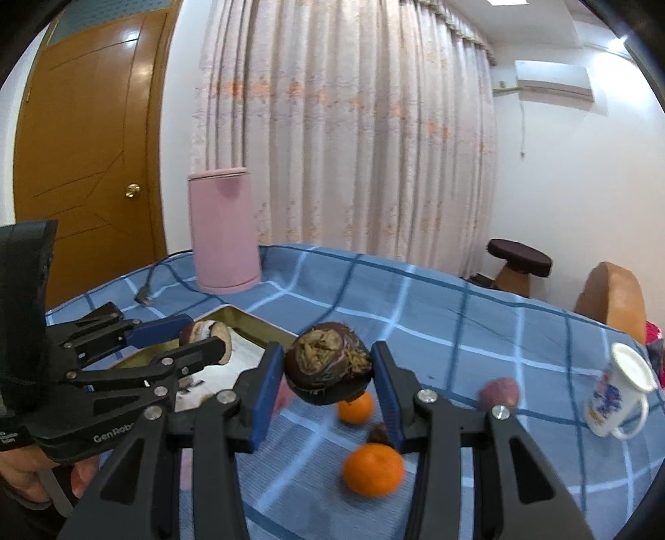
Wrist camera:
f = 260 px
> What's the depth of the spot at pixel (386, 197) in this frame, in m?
Approx. 1.371 meters.
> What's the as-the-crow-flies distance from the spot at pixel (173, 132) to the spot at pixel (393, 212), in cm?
Approx. 123.2 centimeters.
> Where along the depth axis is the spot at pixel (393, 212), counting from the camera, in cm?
Approx. 140.3 centimeters.
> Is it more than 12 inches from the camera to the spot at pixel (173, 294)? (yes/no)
Yes.
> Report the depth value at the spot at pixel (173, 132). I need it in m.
Approx. 0.815 meters.
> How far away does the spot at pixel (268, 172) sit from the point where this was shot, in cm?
Approx. 101.4 centimeters.
